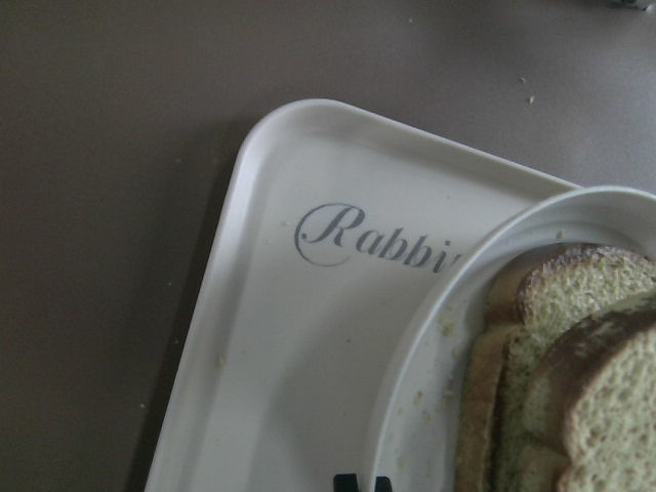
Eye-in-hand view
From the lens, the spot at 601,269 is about 18.1 centimeters away.
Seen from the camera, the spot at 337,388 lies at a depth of 18.8 centimeters.
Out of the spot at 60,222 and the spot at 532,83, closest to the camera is the spot at 60,222.
